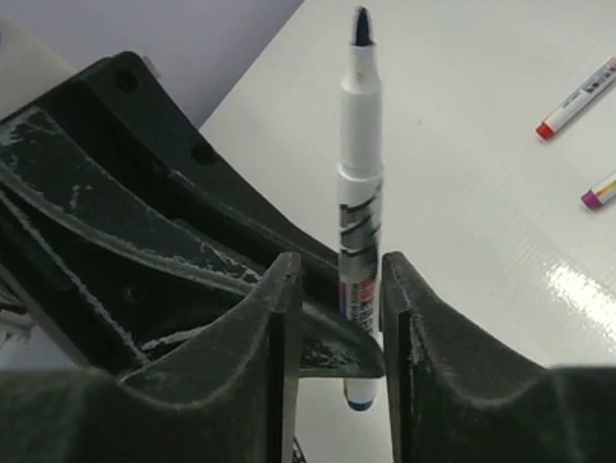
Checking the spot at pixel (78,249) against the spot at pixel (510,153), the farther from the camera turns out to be the spot at pixel (510,153).
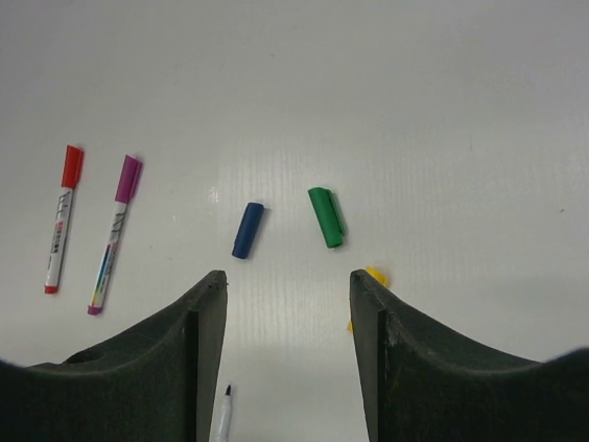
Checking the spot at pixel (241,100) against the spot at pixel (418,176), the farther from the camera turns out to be the spot at pixel (241,100).
